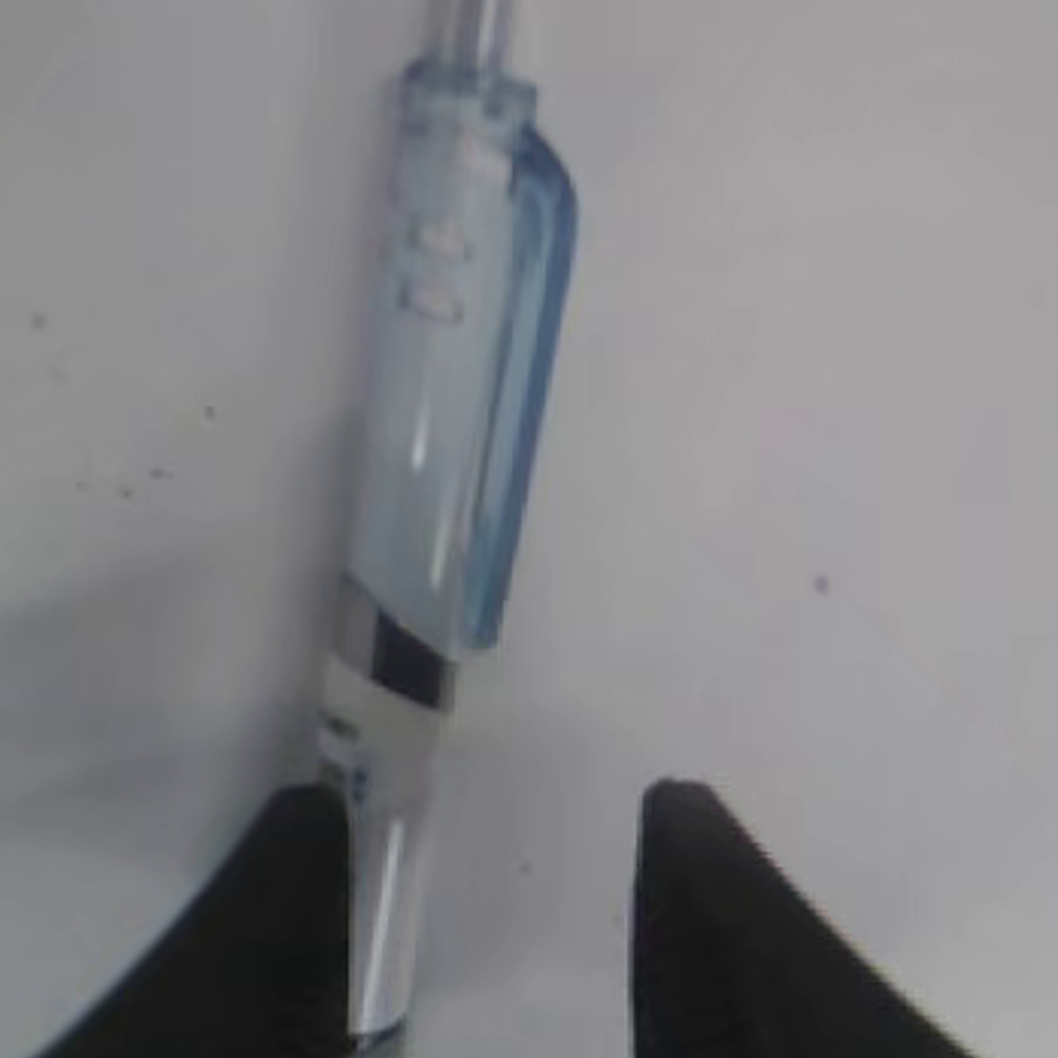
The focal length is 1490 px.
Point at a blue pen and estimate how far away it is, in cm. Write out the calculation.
Position in the image: (468, 307)
Edges: (361, 476), (526, 498)
Apparent size = √((526 − 361)² + (498 − 476)²) = 166 px
Real size ≈ 1.4 cm
Distance from the camera = focal length × real size / apparent size = 1490 × 1.4 / 166 = 12.6 cm
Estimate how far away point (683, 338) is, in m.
0.129
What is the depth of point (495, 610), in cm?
12.9
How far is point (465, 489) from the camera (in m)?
0.122
